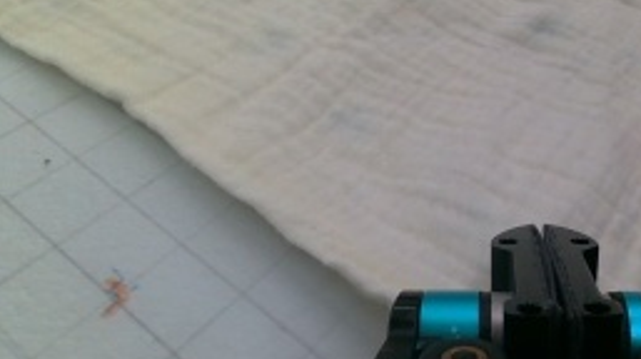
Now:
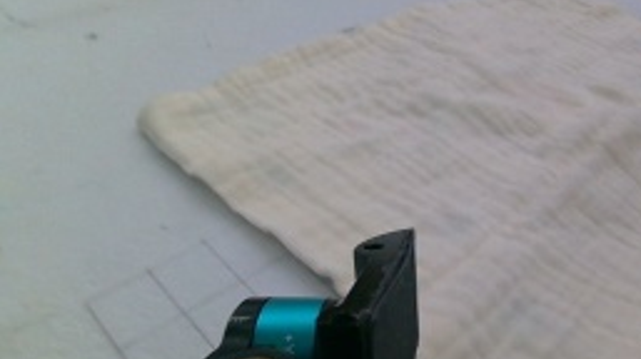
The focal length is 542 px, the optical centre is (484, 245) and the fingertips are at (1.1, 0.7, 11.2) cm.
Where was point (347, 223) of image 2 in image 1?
[148, 47]
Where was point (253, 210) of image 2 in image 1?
[32, 42]
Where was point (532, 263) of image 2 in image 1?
[357, 71]
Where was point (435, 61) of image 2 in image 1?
out of view
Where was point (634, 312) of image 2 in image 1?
[470, 104]
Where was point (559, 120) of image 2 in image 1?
out of view
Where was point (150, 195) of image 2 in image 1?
out of view
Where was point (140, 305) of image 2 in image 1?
out of view
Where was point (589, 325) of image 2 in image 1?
[419, 122]
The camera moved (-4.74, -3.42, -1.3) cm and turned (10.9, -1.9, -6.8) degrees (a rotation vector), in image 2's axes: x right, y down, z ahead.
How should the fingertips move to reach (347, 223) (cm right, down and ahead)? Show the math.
In image 1: (148, 47)
Lens distortion: small
Without the rotation = (148, 47) rotated by (-10.9, 1.9, 6.8) degrees = (207, 126)
Parallax in x = 207 − 347 = -140 px
Pixels from centre = 207 − 484 = -277 px
Depth = (focal length × move right − pixels from centre × move ahead) ÷ parallax = (542 × (-4.74) − (-277) × (-1.3)) ÷ (-140) = (-2569.08 − 360.1) ÷ (-140) = -2929.18 ÷ (-140) = 20.9 cm
Right of the camera = (x − centre x) × depth ÷ focal length = (347 − 484) × 20.9 ÷ 542 = -5.3 cm
Down from the camera = (y − centre y) × depth ÷ focal length = (223 − 245) × 20.9 ÷ 542 = -0.8 cm
Offset = (right, down, depth) − fingertips = (-5.3, -0.8, 20.9) − (1.1, 0.7, 11.2) = (-6.4, -1.5, 9.7) cm
Between the fingers? no
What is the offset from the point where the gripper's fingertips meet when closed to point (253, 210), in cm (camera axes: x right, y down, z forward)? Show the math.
In image 1: (32, 42)
Lens distortion: small
Without the rotation = (32, 42) rotated by (-10.9, 1.9, 6.8) degrees = (105, 110)
Parallax in x = 105 − 253 = -148 px
Pixels from centre = 105 − 484 = -379 px
Depth = (focal length × move right − pixels from centre × move ahead) ÷ parallax = (542 × (-4.74) − (-379) × (-1.3)) ÷ (-148) = (-2569.08 − 492.7) ÷ (-148) = -3061.78 ÷ (-148) = 20.7 cm
Right of the camera = (x − centre x) × depth ÷ focal length = (253 − 484) × 20.7 ÷ 542 = -8.8 cm
Down from the camera = (y − centre y) × depth ÷ focal length = (210 − 245) × 20.7 ÷ 542 = -1.3 cm
Offset = (right, down, depth) − fingertips = (-8.8, -1.3, 20.7) − (1.1, 0.7, 11.2) = (-9.9, -2.0, 9.5) cm
Between the fingers? no
